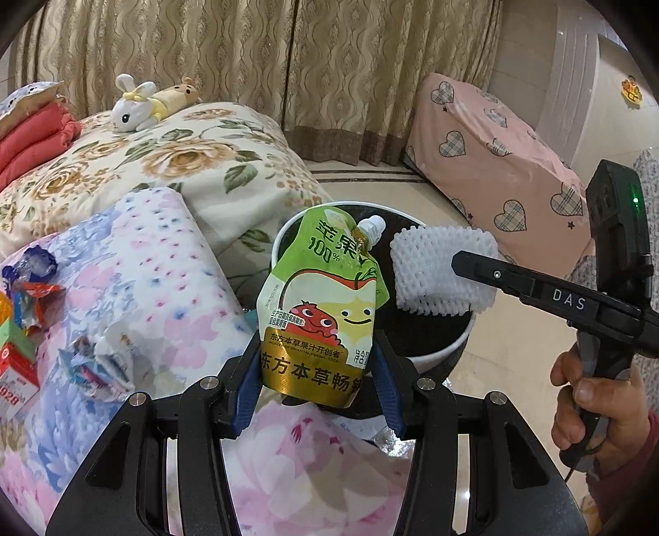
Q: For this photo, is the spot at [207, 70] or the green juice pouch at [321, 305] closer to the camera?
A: The green juice pouch at [321, 305], I think.
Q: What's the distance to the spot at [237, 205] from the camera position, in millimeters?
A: The camera is 403 millimeters from the spot at [237, 205].
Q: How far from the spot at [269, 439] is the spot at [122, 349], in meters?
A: Just about 0.119 meters.
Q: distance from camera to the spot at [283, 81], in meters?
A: 1.128 meters or so.
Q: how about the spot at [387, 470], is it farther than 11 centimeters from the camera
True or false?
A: true
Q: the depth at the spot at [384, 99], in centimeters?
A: The spot at [384, 99] sits about 138.3 centimeters away.
